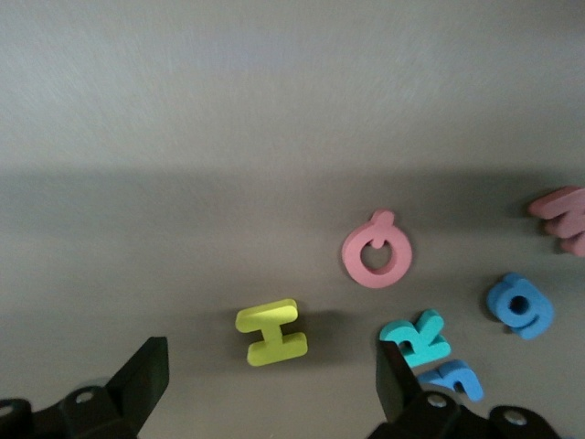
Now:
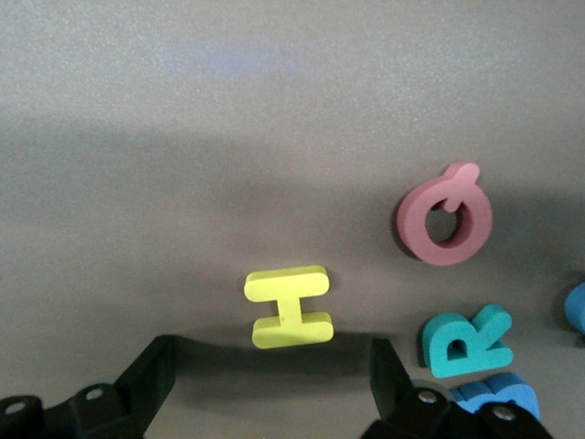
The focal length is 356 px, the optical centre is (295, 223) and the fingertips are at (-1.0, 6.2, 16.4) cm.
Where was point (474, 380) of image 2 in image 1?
[428, 370]
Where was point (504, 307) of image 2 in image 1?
[438, 310]
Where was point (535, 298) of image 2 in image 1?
[462, 300]
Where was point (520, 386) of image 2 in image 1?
[462, 370]
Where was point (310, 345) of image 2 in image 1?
[291, 358]
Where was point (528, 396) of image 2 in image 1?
[471, 377]
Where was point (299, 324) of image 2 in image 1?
[280, 344]
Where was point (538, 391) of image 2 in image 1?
[478, 373]
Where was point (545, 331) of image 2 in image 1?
[475, 324]
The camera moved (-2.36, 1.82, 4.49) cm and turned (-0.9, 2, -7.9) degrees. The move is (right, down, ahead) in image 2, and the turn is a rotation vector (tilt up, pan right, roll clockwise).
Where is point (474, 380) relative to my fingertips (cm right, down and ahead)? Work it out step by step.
Match in image 1: (428, 370)
Lens distortion: small
With the camera's turn undone = (428, 370) rotated by (0.9, -2, 7.9) degrees = (393, 378)
Disparity in x = 393 − 474 = -81 px
Pixels from centre = 393 − 295 = 98 px
Depth = (focal length × move right − pixels from centre × move ahead) / disparity = (356 × (-2.36) − 98 × 4.49) / (-81) = (-840.16 − 440.02) / (-81) = -1280.18 / (-81) = 15.8 cm
Right of the camera ≈ 8.1 cm
Down from the camera ≈ 7.1 cm
Offset = (right, down, depth) − fingertips = (8.1, 7.1, 15.8) − (-1.0, 6.2, 16.4) = (9.1, 0.9, -0.6) cm
Between the fingers? no
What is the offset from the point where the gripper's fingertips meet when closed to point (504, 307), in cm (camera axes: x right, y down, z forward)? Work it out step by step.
Match in image 1: (438, 310)
Lens distortion: small
With the camera's turn undone = (438, 310) rotated by (0.9, -2, 7.9) degrees = (411, 321)
Disparity in x = 411 − 504 = -93 px
Pixels from centre = 411 − 295 = 116 px
Depth = (focal length × move right − pixels from centre × move ahead) / disparity = (356 × (-2.36) − 116 × 4.49) / (-93) = (-840.16 − 520.84) / (-93) = -1361 / (-93) = 14.6 cm
Right of the camera = (x − centre x) × depth / focal length = (504 − 295) × 14.6 / 356 = 8.6 cm
Down from the camera = (y − centre y) × depth / focal length = (307 − 223) × 14.6 / 356 = 3.4 cm
Offset = (right, down, depth) − fingertips = (8.6, 3.4, 14.6) − (-1.0, 6.2, 16.4) = (9.6, -2.8, -1.8) cm
Between the fingers? no
